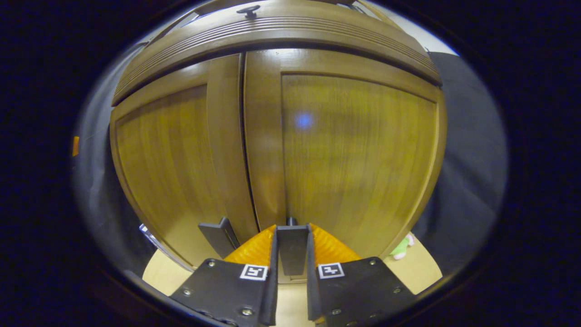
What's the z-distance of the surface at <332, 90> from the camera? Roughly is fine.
Its depth is about 10 centimeters.
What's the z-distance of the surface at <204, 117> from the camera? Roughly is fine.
Its depth is about 11 centimeters.
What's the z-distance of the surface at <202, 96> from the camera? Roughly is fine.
Its depth is about 10 centimeters.
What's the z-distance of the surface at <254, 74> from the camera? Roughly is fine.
Its depth is about 9 centimeters.
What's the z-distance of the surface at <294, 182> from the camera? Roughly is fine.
Its depth is about 13 centimeters.
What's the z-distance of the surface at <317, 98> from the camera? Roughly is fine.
Its depth is about 10 centimeters.
